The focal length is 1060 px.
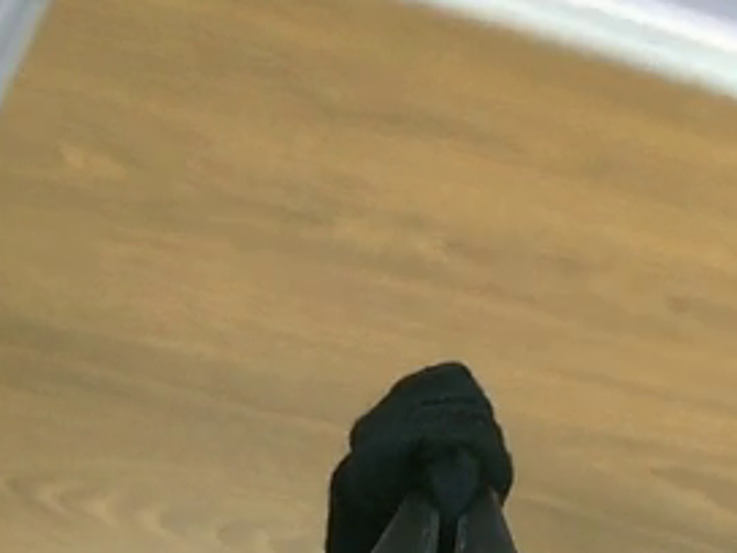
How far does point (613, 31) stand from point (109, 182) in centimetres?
29.0

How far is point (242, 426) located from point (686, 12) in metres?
0.346

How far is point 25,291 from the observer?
51.4 centimetres

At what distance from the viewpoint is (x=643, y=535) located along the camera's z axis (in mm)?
482

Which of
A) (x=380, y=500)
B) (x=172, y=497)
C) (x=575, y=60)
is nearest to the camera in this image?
(x=380, y=500)

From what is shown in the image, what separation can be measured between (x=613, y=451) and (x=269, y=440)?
0.537ft

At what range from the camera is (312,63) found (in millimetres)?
582

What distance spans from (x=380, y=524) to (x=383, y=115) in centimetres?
45.3

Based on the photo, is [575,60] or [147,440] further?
[575,60]

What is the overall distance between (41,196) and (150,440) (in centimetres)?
13.4

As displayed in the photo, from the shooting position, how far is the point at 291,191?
0.548 m

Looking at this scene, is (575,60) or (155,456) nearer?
(155,456)

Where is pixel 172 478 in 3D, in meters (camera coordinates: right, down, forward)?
(-0.087, 0.091, 0.480)

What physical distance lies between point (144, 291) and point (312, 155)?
0.110 metres

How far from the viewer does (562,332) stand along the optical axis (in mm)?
525

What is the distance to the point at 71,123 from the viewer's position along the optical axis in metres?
0.555

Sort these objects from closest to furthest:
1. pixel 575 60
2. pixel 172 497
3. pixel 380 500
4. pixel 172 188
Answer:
pixel 380 500, pixel 172 497, pixel 172 188, pixel 575 60

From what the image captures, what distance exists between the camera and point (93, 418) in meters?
0.490

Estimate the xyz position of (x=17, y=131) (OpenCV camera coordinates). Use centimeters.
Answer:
(-16.9, -6.9, 55.0)

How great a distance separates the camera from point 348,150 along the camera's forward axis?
56.1 centimetres

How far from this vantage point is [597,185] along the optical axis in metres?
0.563

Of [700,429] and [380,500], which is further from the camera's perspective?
[700,429]

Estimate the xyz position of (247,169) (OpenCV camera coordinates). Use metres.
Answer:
(-0.059, -0.052, 0.551)
